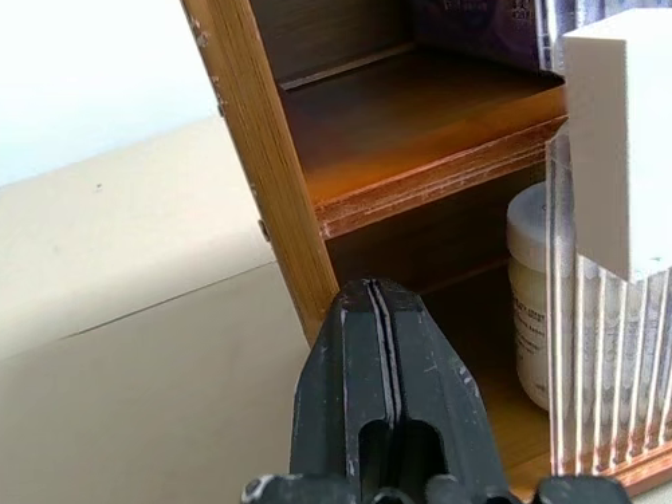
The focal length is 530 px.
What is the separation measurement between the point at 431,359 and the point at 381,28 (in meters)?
0.219

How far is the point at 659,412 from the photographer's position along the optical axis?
164mm

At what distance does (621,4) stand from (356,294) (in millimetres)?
82

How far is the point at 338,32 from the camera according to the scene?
254 mm

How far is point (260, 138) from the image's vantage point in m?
0.106

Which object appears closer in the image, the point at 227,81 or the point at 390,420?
the point at 390,420

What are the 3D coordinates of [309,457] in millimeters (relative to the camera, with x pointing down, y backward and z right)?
(25, -63, -3)

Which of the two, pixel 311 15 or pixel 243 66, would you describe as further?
pixel 311 15

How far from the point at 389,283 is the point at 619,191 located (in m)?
0.050

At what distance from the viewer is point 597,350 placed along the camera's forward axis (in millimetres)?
144

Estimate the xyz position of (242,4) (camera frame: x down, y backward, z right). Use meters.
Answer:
(-0.043, -0.093, -0.016)

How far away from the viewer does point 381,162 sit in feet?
0.414

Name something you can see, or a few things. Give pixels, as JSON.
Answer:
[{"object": "purple box", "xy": [470, 3]}]

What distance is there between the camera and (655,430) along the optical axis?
0.168 m

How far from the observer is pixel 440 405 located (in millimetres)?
68

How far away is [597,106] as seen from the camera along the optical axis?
0.096m

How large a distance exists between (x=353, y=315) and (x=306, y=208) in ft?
0.120

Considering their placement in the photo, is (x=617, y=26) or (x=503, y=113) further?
(x=503, y=113)
